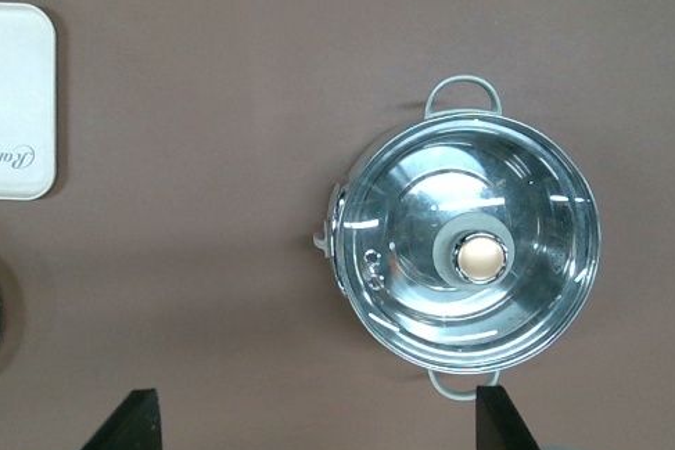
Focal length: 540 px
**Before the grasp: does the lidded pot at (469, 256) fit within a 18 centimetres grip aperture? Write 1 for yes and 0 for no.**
0

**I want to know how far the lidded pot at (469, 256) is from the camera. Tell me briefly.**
43.9 centimetres or so.

